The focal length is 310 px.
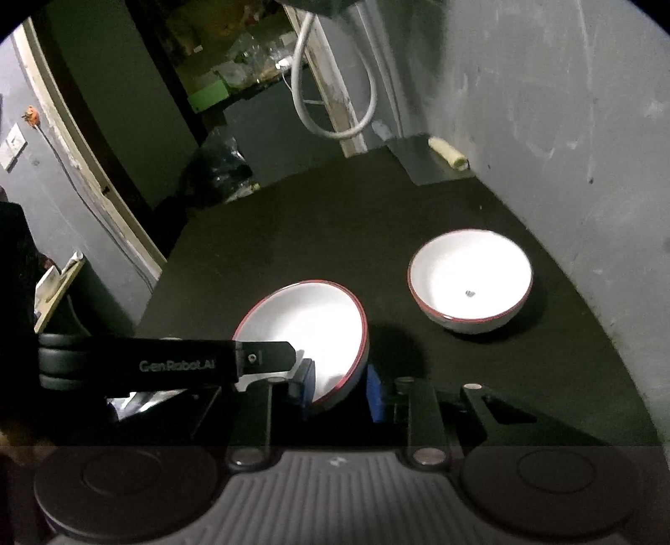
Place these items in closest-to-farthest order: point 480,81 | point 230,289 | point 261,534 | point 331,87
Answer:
1. point 261,534
2. point 480,81
3. point 230,289
4. point 331,87

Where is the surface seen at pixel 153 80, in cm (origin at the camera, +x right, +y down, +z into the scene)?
(-115.0, -129.8, 132.4)

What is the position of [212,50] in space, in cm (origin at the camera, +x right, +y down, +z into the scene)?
(-78.2, -146.6, 135.5)

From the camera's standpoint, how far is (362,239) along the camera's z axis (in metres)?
0.324

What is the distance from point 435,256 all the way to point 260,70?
188.1cm

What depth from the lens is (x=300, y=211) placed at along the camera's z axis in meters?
0.414

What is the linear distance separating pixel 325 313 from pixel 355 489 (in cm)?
14.2

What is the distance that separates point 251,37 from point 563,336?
206.3cm

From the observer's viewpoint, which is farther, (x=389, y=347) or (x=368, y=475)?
(x=389, y=347)

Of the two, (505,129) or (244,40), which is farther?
(244,40)

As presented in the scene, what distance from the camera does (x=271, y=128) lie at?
996mm

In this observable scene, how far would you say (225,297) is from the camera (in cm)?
33.3

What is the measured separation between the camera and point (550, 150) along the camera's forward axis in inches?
7.01

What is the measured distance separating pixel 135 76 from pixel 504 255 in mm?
2077

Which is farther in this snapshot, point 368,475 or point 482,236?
point 482,236

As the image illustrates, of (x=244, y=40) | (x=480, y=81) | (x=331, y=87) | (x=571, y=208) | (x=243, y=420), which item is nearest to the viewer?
(x=243, y=420)

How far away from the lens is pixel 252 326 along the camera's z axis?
185 millimetres

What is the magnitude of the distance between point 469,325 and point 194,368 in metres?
0.153

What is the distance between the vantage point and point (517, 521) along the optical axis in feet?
0.108

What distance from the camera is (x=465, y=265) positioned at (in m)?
0.224

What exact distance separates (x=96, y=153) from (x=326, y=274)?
3.009 ft

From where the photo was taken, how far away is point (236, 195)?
1.601 m

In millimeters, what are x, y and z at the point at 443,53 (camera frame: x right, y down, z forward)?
(119, -275, 268)
